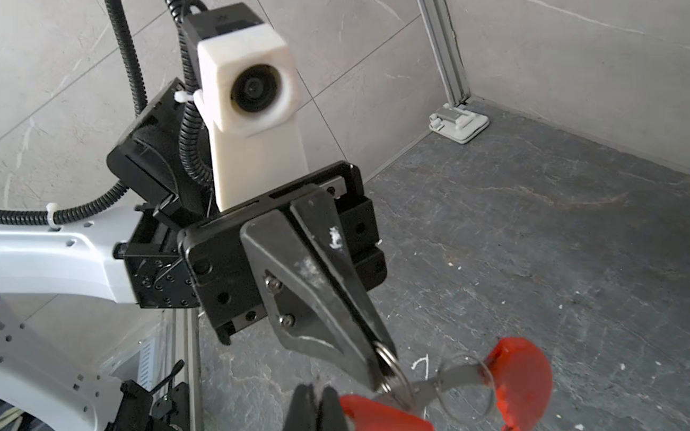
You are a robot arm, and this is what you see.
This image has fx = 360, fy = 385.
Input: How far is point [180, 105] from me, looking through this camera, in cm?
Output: 20.6
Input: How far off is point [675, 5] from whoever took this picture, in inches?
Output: 15.0
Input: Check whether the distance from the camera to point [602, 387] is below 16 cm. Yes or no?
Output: No
